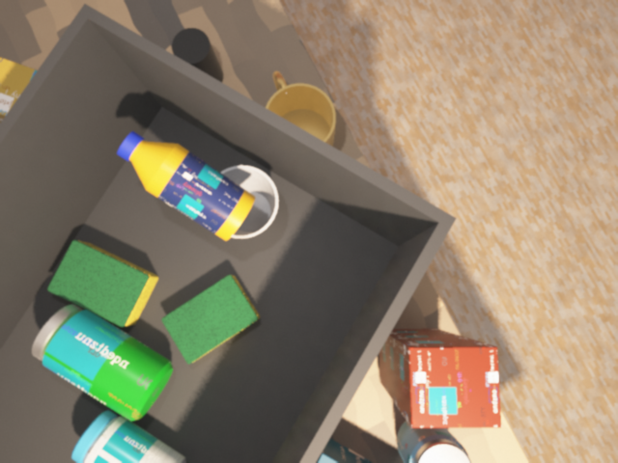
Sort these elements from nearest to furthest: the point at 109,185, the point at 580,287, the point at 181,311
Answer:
the point at 181,311 < the point at 109,185 < the point at 580,287

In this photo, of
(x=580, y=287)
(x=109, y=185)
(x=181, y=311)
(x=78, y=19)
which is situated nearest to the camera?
(x=78, y=19)

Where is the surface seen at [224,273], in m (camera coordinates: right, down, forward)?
(-0.112, 0.056, 0.638)

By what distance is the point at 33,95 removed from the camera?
1.460 ft

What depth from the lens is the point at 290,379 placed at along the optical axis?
24.36 inches

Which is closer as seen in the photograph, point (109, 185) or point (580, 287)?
point (109, 185)

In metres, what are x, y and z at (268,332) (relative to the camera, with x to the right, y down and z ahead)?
(-0.052, 0.131, 0.627)

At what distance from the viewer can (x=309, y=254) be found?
63.9 centimetres

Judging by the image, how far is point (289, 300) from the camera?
632mm

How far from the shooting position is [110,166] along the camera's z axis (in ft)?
2.073

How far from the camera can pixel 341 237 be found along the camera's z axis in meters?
0.641

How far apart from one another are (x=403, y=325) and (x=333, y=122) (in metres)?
0.275

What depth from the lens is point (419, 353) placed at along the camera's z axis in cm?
41.3

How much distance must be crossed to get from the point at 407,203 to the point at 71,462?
536 mm

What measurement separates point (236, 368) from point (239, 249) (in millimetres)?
155

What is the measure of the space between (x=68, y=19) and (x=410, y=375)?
26.40 inches

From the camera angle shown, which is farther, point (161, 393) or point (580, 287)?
point (580, 287)

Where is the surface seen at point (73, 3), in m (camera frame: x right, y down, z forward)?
(-0.340, -0.330, 0.695)

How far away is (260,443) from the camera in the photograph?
0.609m

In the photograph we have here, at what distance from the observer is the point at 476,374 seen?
410 mm

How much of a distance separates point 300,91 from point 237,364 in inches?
14.11

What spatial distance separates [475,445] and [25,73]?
0.680m
